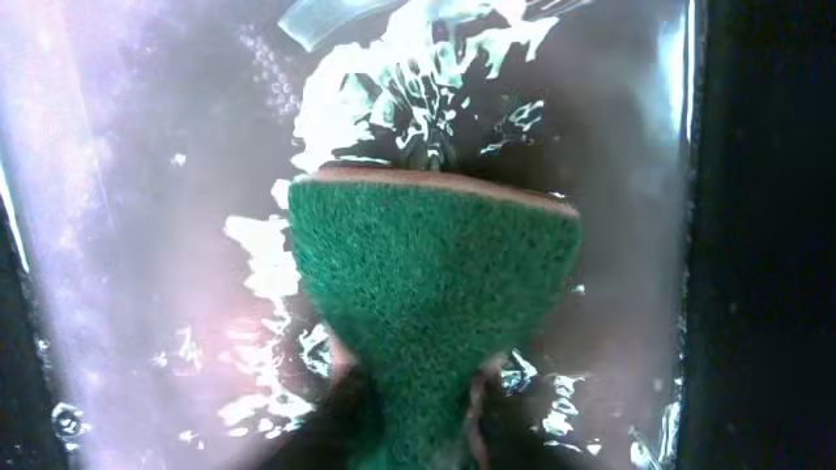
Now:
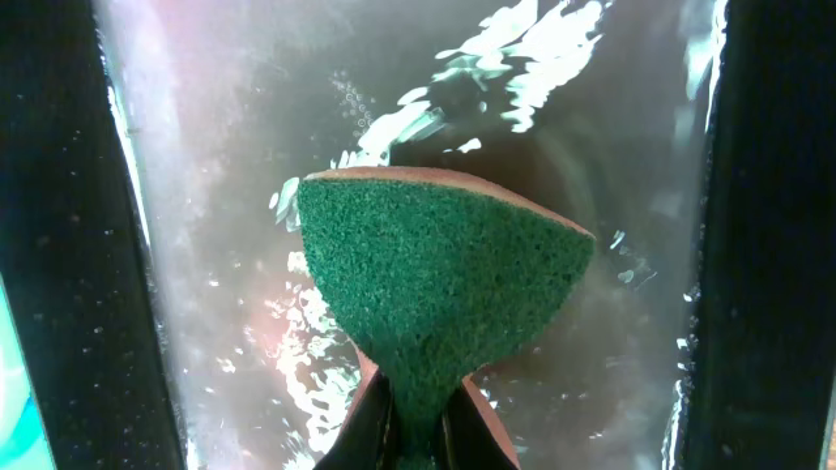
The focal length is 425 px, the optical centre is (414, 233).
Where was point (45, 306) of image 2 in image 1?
out of view
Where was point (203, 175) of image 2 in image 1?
[87, 158]
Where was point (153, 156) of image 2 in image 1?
[22, 134]
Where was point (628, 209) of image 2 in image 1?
[603, 188]
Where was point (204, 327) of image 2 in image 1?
[100, 345]
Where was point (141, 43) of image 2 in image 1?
out of view
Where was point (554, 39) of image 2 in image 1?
out of view
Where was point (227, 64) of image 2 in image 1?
[109, 17]
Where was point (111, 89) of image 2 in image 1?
out of view
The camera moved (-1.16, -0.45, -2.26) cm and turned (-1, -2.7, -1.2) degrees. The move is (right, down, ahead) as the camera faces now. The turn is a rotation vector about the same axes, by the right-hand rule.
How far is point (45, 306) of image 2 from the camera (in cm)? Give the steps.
Match in image 1: out of view, so can't triangulate
Depth by eye: about 11.5 cm
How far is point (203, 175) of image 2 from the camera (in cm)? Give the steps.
Match in image 1: (87, 158)
Lens distortion: small
Without the rotation = (87, 158) rotated by (1, 2.7, 1.2) degrees = (118, 147)
Disparity in x = 118 - 203 = -85 px
Pixels from centre = 118 - 414 = -296 px
Depth = (focal length * move right - pixels from centre * move ahead) / disparity = (425 * (-1.16) - (-296) * (-2.26)) / (-85) = (-493 - 668.96) / (-85) = -1161.96 / (-85) = 13.7 cm
